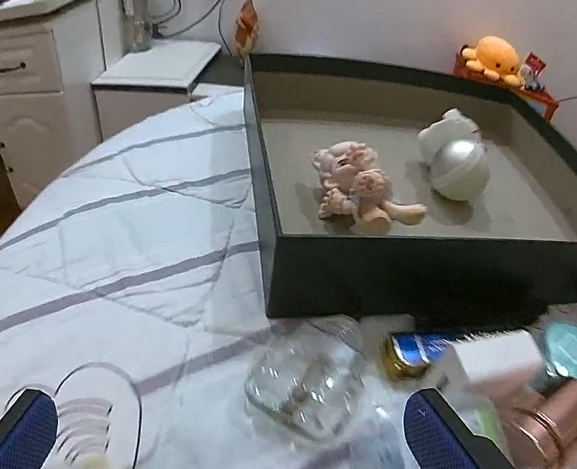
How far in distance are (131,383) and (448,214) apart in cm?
23.6

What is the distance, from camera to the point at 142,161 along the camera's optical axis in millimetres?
291

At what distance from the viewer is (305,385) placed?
18.1cm

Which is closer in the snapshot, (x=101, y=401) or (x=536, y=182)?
(x=101, y=401)

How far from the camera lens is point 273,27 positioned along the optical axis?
1.298 m

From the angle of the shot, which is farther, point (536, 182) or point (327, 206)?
point (536, 182)

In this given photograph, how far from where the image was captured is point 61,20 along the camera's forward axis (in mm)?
849

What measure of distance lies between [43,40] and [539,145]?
103.8 centimetres

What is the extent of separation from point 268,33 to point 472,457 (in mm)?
1437

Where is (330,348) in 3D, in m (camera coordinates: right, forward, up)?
(0.021, 0.198, -0.054)

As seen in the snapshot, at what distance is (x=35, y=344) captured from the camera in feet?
0.561

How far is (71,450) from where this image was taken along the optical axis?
0.139 meters

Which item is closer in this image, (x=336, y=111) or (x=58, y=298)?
(x=58, y=298)

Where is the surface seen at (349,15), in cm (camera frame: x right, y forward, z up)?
(22.1, 124.6, 72.2)

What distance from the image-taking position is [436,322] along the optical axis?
207 mm

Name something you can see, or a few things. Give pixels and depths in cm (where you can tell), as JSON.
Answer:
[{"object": "silver ball", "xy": [461, 169], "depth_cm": 27.3}, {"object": "clear heart-shaped dish", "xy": [96, 435]}, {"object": "pink figurine", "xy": [357, 188], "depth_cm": 23.7}, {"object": "small gold-capped bottle", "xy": [412, 353], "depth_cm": 18.9}, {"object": "black open box", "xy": [442, 279], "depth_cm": 20.1}, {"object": "clear glass jar", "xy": [305, 388]}]

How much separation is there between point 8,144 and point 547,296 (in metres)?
1.322

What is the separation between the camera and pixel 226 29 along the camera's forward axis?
1.308 metres
